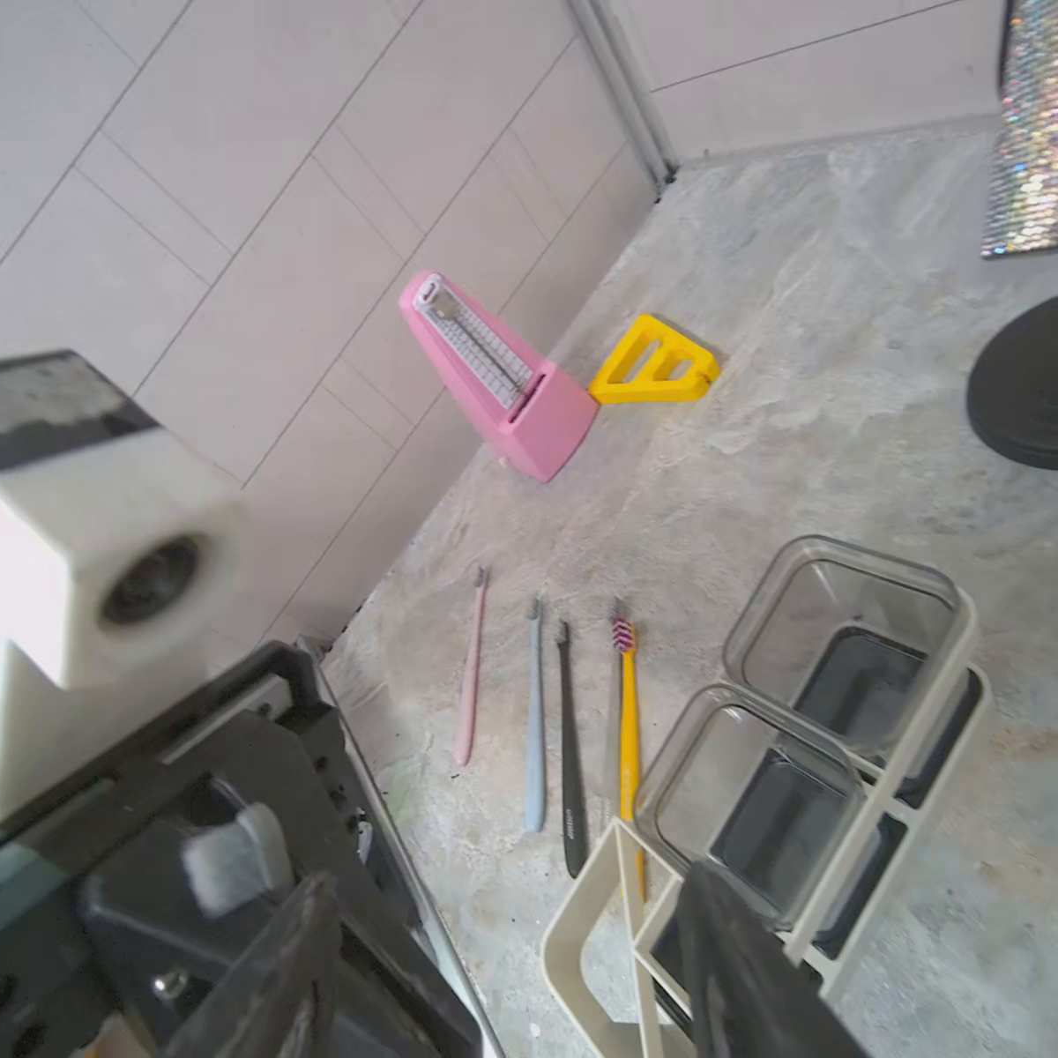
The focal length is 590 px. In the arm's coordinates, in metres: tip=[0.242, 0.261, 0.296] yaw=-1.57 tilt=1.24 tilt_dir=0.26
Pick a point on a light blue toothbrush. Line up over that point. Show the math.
Light blue toothbrush: at (533, 733)
Going straight down, the gripper lands at: (884, 1023)
Error right in the picture ≈ -0.189 m
Error up in the picture ≈ 0.178 m
Picture right, in the arm's axes = (cos(yaw), sin(yaw)) = (cos(-1.57), sin(-1.57)) = (0.001, -1.000)
Picture up, in the arm's axes = (-sin(yaw), cos(yaw)) = (1.000, 0.001)
Move = error right * picture right + error up * picture up = -0.189 * (0.001, -1.000) + 0.178 * (1.000, 0.001) = (0.178, 0.189) m
New position = tip + move = (0.242, 0.261) + (0.178, 0.189) = (0.420, 0.450) m
Length of the move = sqrt(0.178^2 + 0.189^2) = 0.260 m
Lined up before the move (within 0.02 m)? 0.260 >= 0.02, so no
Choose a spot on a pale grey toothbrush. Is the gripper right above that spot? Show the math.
Pale grey toothbrush: at (613, 707)
Going straight down, the gripper lands at: (884, 1023)
Error right in the picture ≈ -0.119 m
Error up in the picture ≈ 0.179 m
Picture right, in the arm's axes = (cos(yaw), sin(yaw)) = (cos(-1.57), sin(-1.57)) = (0.001, -1.000)
Picture up, in the arm's axes = (-sin(yaw), cos(yaw)) = (1.000, 0.001)
Move = error right * picture right + error up * picture up = -0.119 * (0.001, -1.000) + 0.179 * (1.000, 0.001) = (0.179, 0.119) m
New position = tip + move = (0.242, 0.261) + (0.179, 0.119) = (0.421, 0.380) m
Length of the move = sqrt(0.179^2 + 0.119^2) = 0.215 m
Lined up (within 0.02 m)? 0.215 >= 0.02, so no
